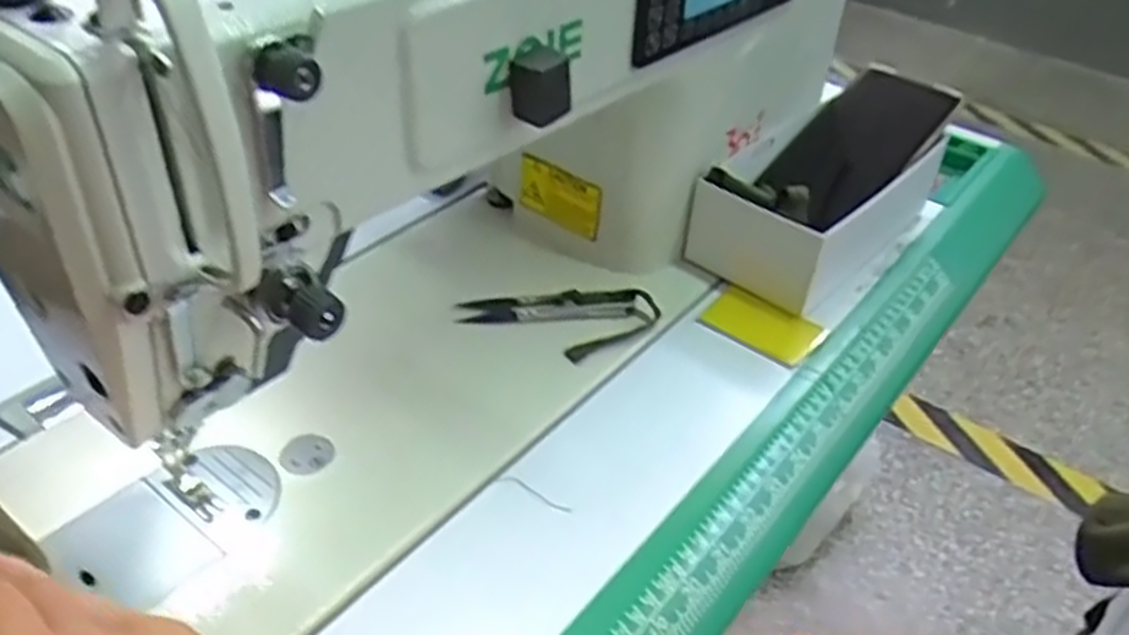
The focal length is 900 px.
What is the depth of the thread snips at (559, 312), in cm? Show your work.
Endpoints: (460, 323), (656, 304)
True span ≈ 11.0 cm
Span in the image = sqrt((656 - 460)^2 + (323 - 304)^2) = 197 px
Distance = focal length * true span / span in the image = 900 * 11.0 / 197 = 50.3 cm
